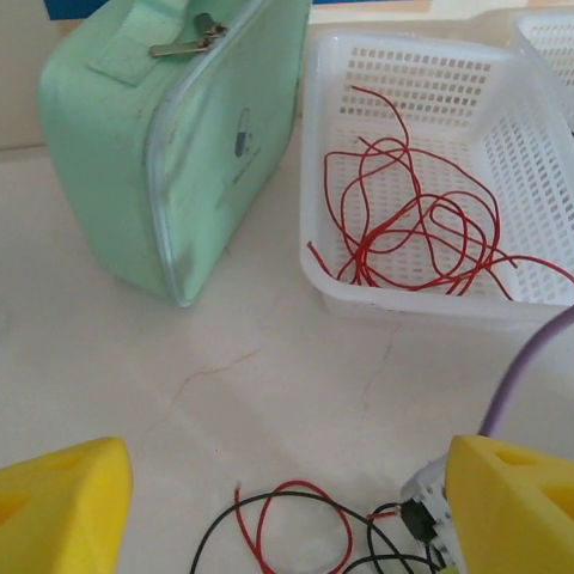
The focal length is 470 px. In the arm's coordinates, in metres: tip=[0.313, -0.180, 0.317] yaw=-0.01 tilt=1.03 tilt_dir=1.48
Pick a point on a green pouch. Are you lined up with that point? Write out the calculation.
Green pouch: pixel (166, 98)
Where the gripper would land if lowered straight down: (242, 554)
Offset right in the picture ~ -0.056 m
Offset up in the picture ~ 0.210 m
Picture right, in the arm's axes = (cos(yaw), sin(yaw)) = (cos(-0.01), sin(-0.01)) = (1.000, -0.010)
Picture up, in the arm's axes = (-sin(yaw), cos(yaw)) = (0.010, 1.000)
Move = offset right * picture right + offset up * picture up = -0.056 * (1.000, -0.010) + 0.210 * (0.010, 1.000) = (-0.054, 0.211) m
New position = tip + move = (0.313, -0.180) + (-0.054, 0.211) = (0.259, 0.031) m
Distance to move = sqrt((-0.054)**2 + 0.211**2) = 0.218 m
Lined up (within 0.02 m)? 0.218 >= 0.02, so no
